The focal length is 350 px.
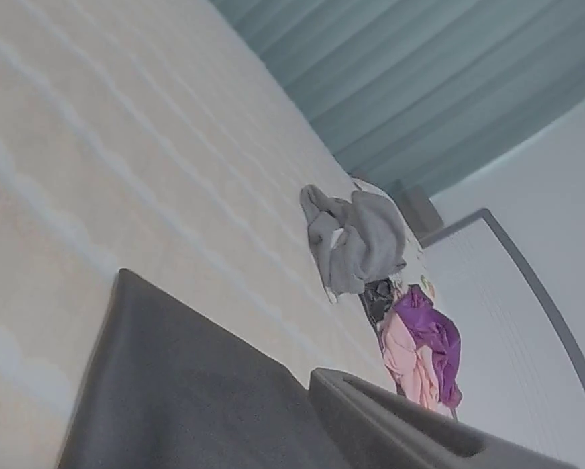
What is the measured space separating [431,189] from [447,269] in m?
0.568

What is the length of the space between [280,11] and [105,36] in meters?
1.298

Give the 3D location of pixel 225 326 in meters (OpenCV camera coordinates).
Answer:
(-0.046, 0.067, 0.248)

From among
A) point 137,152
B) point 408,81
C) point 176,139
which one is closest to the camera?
point 137,152

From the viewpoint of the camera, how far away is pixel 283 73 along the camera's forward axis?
59.02 inches

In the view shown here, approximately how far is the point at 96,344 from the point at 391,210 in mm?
524

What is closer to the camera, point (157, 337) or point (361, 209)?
point (157, 337)

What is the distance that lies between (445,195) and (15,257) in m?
1.990

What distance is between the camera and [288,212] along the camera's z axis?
1.638 feet

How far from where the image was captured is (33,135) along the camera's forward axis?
155mm

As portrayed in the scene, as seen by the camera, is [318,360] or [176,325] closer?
[176,325]

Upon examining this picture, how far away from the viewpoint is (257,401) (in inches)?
8.48

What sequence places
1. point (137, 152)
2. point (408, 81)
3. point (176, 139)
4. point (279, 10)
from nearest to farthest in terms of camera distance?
point (137, 152) < point (176, 139) < point (279, 10) < point (408, 81)

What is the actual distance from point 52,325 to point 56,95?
0.160 meters

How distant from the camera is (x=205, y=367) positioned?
0.627ft

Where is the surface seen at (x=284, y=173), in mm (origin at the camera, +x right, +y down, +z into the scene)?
(-11, -100, 592)

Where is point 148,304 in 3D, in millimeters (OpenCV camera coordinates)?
(-74, 39, 174)

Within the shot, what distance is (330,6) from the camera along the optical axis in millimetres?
1353

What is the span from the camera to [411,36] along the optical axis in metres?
1.446

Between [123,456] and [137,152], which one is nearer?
[123,456]

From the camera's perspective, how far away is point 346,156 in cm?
176.5

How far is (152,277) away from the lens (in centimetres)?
20.1

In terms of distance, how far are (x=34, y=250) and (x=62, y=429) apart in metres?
0.083
